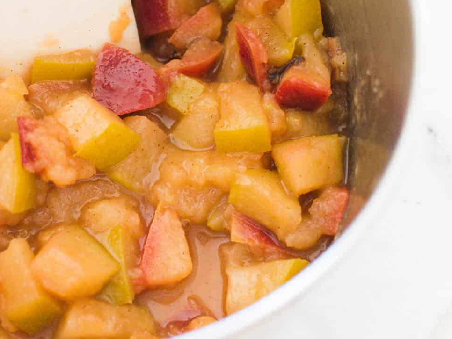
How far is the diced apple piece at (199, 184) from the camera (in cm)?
49.5
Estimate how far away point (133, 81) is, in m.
0.509
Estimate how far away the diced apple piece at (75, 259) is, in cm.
46.9
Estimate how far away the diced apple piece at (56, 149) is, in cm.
48.4
